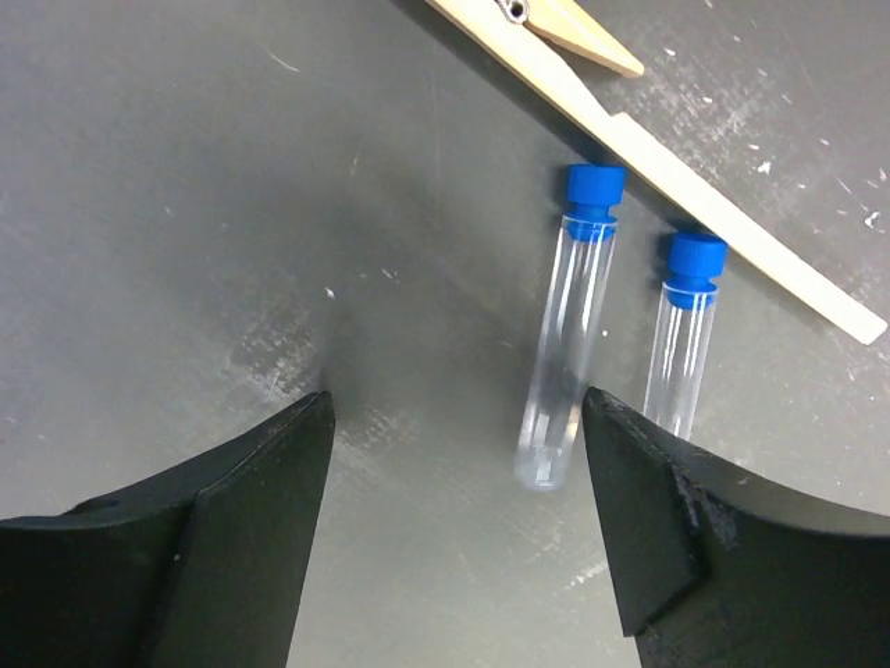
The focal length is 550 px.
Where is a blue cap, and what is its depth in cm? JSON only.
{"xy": [594, 184], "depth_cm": 12.3}
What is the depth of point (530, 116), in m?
0.126
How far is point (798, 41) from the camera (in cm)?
12.1
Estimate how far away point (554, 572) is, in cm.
17.3
